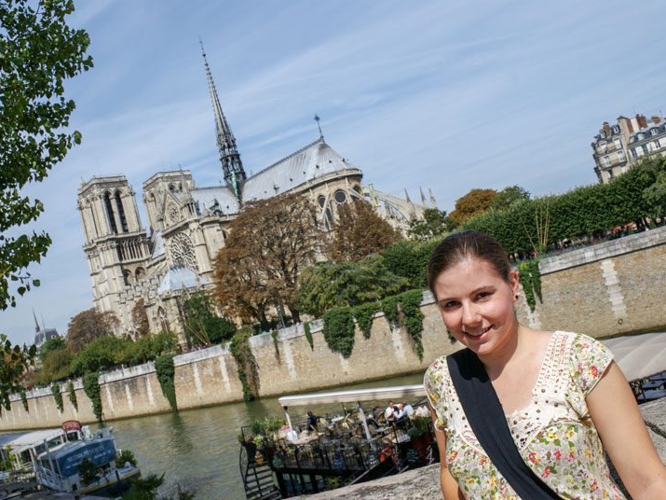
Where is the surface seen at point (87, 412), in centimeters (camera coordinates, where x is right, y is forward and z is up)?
(-1654, 4324, -1093)

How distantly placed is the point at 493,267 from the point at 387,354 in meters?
25.1

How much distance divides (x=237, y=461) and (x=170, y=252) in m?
51.6

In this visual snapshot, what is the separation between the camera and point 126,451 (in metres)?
18.9

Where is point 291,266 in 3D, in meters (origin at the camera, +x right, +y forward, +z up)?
(-2.56, 39.48, -0.99)

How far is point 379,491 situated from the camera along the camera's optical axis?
2640 millimetres

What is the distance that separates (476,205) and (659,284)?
37.2 meters

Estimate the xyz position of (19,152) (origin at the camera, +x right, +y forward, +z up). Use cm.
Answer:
(-385, 786, 119)

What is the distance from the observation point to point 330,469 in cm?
1206

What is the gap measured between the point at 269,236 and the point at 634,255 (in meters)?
19.8

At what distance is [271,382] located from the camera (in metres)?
30.4

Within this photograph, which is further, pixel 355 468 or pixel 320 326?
pixel 320 326

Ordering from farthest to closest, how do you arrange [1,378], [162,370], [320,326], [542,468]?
[162,370], [320,326], [1,378], [542,468]

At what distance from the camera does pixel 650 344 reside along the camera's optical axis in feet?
32.9

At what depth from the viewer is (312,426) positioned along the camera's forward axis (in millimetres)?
14751

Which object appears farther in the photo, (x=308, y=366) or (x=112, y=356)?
(x=112, y=356)

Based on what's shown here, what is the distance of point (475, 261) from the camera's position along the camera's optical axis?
6.34 feet

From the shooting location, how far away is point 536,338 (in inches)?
74.3

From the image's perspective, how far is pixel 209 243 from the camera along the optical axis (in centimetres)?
6363

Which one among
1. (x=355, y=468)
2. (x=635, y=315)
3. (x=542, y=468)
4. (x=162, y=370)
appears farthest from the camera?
(x=162, y=370)

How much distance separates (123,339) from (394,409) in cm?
4320

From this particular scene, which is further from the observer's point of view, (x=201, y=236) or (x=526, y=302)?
(x=201, y=236)

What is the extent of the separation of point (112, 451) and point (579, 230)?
67.5ft
